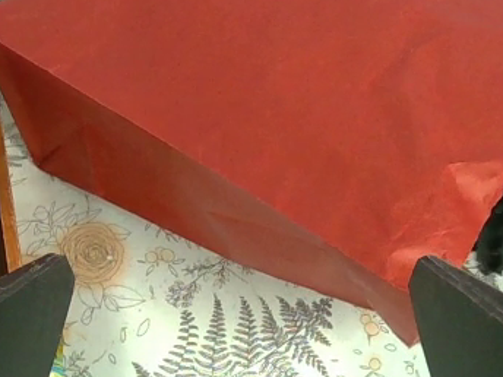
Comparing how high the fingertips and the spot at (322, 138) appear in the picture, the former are lower.
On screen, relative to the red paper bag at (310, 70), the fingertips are lower.
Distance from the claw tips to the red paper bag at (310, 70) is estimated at 0.147 metres.
